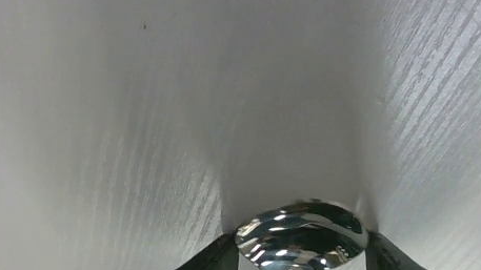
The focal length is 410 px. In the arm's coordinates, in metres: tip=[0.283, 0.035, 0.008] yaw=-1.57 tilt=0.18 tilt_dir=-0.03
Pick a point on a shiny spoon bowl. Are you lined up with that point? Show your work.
Shiny spoon bowl: at (293, 241)
Spot straight below the gripper: (300, 242)
Error right in the image ≈ -0.002 m
Error up in the image ≈ 0.009 m
Image right, in the arm's axes = (cos(yaw), sin(yaw)) = (cos(-1.57), sin(-1.57)) = (0.001, -1.000)
Image up, in the arm's axes = (-sin(yaw), cos(yaw)) = (1.000, 0.001)
Move = error right * image right + error up * image up = -0.002 * (0.001, -1.000) + 0.009 * (1.000, 0.001) = (0.009, 0.002) m
New position = tip + move = (0.283, 0.035) + (0.009, 0.002) = (0.292, 0.037) m
Length of the move = sqrt(0.009^2 + 0.002^2) = 0.009 m
Lined up (within 0.02 m)? 0.009 < 0.02, so yes
